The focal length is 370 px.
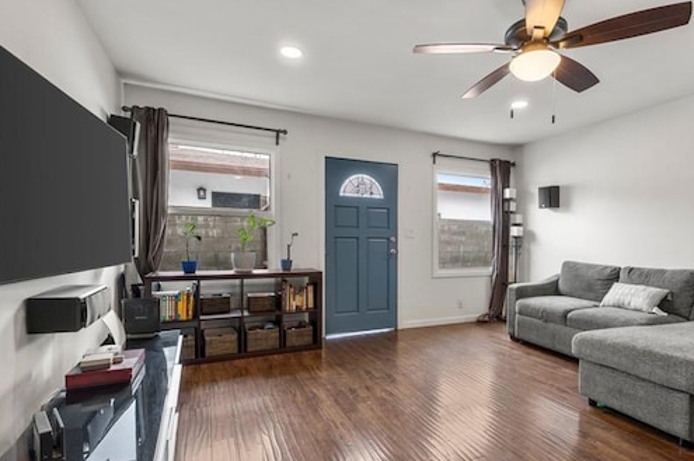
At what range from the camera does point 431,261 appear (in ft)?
16.1

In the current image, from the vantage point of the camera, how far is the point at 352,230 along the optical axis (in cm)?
450

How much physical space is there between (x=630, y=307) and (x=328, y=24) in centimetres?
350

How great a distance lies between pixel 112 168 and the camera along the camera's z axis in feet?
6.84

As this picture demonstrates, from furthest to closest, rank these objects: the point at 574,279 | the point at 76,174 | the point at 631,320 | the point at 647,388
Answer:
the point at 574,279
the point at 631,320
the point at 647,388
the point at 76,174

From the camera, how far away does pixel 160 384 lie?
5.97 feet

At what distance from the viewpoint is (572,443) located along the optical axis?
1.98m

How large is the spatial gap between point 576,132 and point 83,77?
16.1 feet

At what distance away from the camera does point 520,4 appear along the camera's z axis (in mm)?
2092

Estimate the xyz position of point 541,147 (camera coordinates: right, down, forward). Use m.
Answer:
(2.74, -1.15, 4.92)

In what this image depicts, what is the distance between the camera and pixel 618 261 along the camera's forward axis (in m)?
3.88

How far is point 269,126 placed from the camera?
416 cm

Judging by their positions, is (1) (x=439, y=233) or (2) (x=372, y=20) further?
(1) (x=439, y=233)

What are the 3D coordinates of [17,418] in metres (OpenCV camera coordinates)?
(-1.14, 0.66, 1.44)

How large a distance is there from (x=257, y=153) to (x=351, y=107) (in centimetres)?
112

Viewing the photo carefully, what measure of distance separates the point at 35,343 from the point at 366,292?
3320 millimetres

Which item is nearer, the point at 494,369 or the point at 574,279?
the point at 494,369

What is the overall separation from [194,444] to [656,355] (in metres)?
2.70

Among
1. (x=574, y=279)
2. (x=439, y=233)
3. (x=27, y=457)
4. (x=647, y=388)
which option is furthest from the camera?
(x=439, y=233)

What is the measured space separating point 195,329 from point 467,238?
141 inches

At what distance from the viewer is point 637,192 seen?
12.2 ft

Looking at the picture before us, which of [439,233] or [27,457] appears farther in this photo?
[439,233]

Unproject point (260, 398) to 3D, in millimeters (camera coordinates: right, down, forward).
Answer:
(-603, 1212, 2750)
